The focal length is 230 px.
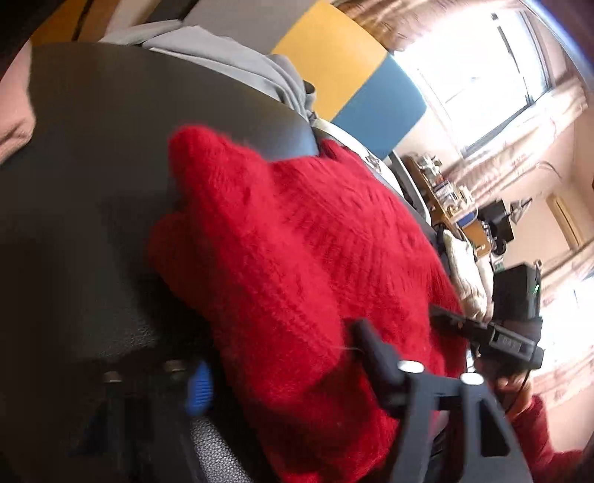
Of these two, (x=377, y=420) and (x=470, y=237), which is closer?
(x=377, y=420)

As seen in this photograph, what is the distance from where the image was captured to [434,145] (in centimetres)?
126.8

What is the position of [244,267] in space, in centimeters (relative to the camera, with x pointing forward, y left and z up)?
(8.8, 1.9, -0.4)

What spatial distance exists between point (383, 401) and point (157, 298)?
0.393 feet

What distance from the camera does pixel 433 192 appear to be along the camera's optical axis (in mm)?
1234

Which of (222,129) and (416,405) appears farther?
(222,129)

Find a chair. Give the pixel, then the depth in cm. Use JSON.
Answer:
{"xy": [334, 71], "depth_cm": 66.1}

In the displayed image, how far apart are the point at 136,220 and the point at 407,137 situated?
5.238ft

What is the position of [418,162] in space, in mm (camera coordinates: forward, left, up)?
(1299, -868, 658)

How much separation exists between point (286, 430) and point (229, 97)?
0.366 meters

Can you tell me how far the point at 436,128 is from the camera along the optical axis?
115.4 centimetres

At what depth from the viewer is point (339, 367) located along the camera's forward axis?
88mm

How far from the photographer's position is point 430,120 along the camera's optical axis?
110.9 cm

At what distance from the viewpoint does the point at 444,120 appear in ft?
3.639

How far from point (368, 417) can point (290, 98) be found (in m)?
0.737

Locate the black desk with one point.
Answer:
(93, 167)

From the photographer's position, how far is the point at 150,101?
0.166m

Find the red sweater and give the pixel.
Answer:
(297, 260)

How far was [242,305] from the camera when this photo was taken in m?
0.085

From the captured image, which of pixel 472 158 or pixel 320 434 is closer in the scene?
pixel 320 434
